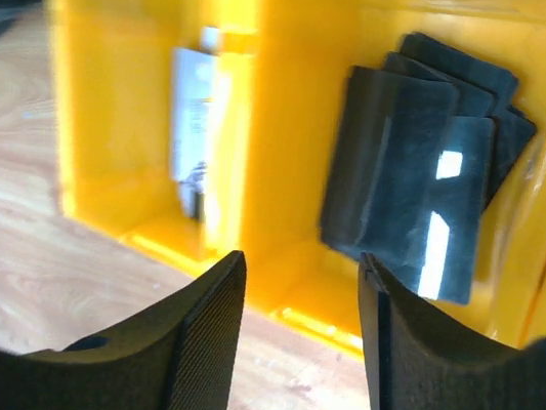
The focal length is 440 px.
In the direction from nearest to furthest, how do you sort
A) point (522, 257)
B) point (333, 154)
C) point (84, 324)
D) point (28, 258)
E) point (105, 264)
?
1. point (522, 257)
2. point (333, 154)
3. point (105, 264)
4. point (84, 324)
5. point (28, 258)

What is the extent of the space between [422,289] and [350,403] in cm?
10.9

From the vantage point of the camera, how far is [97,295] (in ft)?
1.382

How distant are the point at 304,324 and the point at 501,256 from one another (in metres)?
0.098

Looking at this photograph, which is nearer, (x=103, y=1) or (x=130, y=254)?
(x=103, y=1)

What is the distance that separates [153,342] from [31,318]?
1.691ft

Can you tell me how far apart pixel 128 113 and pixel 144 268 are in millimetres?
145

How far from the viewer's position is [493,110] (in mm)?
176

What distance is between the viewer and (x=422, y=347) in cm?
6.9

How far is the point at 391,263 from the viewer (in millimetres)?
214

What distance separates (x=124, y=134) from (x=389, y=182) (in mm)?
160

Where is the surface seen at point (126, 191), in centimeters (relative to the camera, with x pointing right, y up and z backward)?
(-9.0, 0.8, -28.5)

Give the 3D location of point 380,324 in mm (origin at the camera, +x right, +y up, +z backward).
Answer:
(22, -25, -89)

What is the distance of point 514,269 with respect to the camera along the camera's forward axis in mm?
121

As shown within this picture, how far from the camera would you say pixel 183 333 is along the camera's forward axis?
0.276 ft

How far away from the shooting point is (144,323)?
90 mm

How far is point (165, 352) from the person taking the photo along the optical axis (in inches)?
2.89

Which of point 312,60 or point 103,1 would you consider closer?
point 312,60

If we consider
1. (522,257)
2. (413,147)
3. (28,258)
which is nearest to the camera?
(522,257)

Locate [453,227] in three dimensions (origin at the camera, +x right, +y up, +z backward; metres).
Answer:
(0.082, -0.010, -0.191)

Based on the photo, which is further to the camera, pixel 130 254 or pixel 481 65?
pixel 130 254

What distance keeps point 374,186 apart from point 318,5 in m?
0.085

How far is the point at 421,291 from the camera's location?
204 mm
